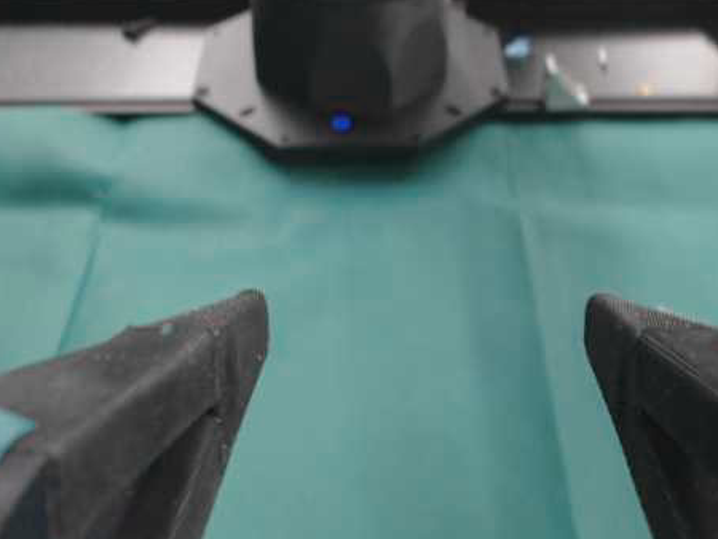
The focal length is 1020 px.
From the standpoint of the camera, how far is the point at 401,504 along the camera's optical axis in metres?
0.428

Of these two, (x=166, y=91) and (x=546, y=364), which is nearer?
(x=546, y=364)

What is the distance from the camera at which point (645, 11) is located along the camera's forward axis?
0.791 meters

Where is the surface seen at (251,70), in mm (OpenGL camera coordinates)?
(-72, 132, -679)

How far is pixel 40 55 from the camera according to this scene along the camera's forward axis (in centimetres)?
74.6

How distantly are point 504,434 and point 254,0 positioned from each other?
13.03 inches

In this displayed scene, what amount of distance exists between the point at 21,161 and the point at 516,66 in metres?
0.343

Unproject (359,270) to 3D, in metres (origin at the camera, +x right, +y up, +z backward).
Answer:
(0.000, 0.000, -0.546)

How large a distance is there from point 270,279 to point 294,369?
68mm

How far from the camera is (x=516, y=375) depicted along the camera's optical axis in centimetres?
48.5

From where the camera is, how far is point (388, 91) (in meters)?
0.632

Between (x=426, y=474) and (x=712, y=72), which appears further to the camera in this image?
(x=712, y=72)

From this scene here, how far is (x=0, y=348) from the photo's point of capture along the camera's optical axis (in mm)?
508

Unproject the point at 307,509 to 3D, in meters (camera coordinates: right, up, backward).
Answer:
(-0.022, -0.101, -0.429)

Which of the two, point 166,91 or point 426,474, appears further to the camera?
point 166,91

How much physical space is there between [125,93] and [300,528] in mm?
385

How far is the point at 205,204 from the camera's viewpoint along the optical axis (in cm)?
59.1

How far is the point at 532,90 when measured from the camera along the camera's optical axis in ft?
2.264

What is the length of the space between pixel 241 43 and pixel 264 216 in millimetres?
178

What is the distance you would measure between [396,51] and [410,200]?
0.098 m

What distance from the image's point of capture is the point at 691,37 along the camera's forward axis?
76.3cm
